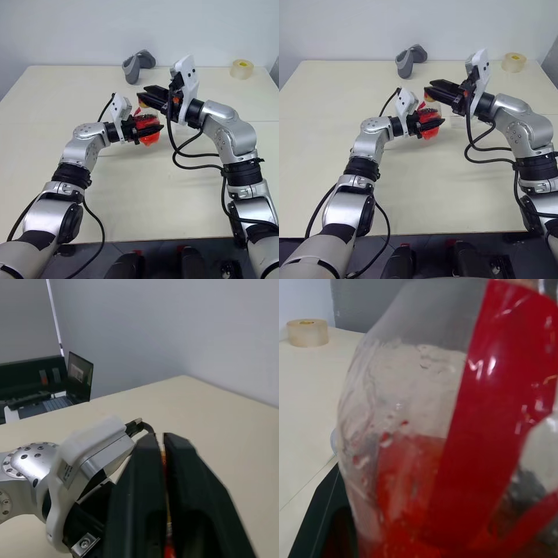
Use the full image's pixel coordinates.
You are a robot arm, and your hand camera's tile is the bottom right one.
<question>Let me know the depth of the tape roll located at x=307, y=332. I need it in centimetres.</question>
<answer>Depth: 56.8 cm.</answer>
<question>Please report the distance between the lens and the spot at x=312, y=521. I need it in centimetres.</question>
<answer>Its depth is about 5.8 cm.</answer>
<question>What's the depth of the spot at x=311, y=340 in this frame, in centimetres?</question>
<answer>Close to 57.8 cm.</answer>
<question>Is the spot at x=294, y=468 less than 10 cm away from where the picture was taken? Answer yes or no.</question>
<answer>No.</answer>
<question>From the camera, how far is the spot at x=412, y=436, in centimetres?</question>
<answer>Depth: 7.3 cm.</answer>
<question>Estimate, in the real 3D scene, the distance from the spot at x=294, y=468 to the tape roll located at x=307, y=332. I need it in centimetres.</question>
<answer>Estimated: 45.8 cm.</answer>
